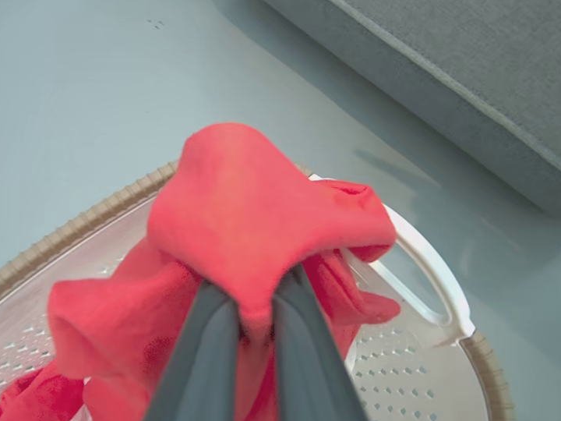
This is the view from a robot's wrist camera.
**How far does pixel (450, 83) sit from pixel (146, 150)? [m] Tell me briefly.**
Around 0.282 m.

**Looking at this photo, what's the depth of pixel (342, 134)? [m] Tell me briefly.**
Looks like 0.432 m.

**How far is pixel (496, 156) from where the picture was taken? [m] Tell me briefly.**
0.357 m, roughly.

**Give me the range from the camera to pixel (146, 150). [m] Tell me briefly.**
Depth: 0.374 m.

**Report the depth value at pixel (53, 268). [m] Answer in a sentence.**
That's 0.181 m.

